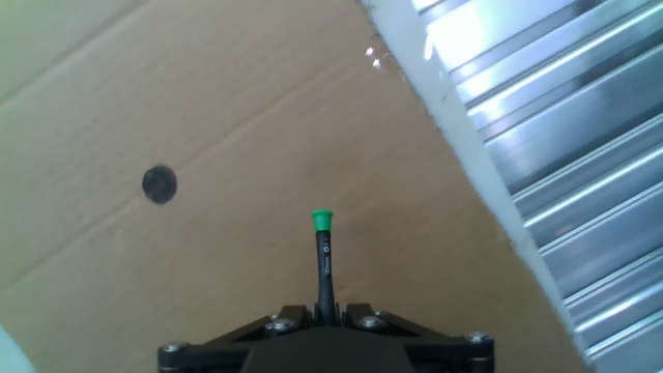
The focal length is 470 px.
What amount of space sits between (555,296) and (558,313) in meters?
0.01

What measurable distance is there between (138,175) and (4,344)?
0.465 ft

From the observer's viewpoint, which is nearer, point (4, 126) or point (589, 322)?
point (4, 126)

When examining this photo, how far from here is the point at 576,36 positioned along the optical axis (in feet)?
0.93

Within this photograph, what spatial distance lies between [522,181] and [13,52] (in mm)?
309

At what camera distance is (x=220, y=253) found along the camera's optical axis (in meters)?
0.28

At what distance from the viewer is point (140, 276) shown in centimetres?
28.5

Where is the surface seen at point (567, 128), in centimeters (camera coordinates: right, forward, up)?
(14.3, 28.9, 3.3)

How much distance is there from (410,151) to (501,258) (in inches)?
3.46

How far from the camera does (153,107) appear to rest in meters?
0.27

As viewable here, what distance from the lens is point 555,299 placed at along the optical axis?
29.9cm

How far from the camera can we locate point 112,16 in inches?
10.43

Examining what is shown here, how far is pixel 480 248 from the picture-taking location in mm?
289

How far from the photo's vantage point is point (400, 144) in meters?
0.28

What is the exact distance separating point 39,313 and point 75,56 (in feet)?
0.52

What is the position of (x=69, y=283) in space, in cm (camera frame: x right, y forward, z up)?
(-16.0, 28.5, -6.1)

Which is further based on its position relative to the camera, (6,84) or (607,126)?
(607,126)

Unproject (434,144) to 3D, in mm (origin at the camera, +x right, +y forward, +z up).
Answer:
(60, 281, 23)

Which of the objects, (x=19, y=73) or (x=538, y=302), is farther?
(x=538, y=302)

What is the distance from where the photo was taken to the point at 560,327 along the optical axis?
0.975ft

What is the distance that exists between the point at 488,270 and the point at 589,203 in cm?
7.7
